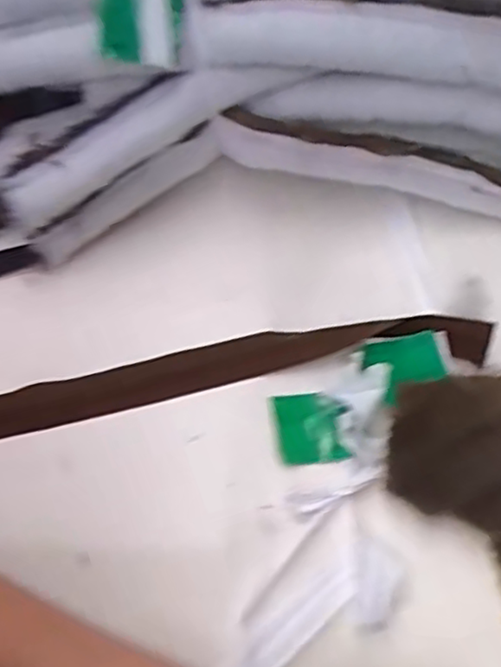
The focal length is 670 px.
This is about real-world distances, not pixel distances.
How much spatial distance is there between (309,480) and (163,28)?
0.913 ft

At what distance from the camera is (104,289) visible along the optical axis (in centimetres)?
45.3

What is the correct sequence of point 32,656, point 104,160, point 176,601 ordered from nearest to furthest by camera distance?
point 32,656 → point 176,601 → point 104,160

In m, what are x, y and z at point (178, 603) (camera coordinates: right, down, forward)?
(-0.042, 0.158, 0.381)

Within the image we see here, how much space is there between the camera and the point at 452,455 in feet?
1.30

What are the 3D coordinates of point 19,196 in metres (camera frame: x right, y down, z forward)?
(-0.146, -0.086, 0.420)

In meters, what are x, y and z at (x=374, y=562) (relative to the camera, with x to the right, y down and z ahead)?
(0.073, 0.136, 0.398)

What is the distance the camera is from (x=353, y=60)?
0.41 metres

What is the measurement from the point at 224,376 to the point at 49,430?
11.7 centimetres

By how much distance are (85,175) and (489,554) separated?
0.34 meters

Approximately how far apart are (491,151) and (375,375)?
0.19 meters

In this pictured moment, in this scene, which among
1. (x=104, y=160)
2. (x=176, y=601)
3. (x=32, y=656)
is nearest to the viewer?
(x=32, y=656)

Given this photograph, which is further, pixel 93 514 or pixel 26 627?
pixel 93 514

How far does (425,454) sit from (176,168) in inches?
9.46

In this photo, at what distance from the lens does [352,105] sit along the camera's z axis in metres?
0.43

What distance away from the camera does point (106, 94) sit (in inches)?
16.20

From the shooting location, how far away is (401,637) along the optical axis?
1.270 feet

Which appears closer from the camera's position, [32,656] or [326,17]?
[32,656]

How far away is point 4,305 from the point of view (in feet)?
1.46

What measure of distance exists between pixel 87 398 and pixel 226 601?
0.496ft

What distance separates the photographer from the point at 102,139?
0.42m

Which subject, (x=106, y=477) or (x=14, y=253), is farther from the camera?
(x=14, y=253)

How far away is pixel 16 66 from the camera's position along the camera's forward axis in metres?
0.40
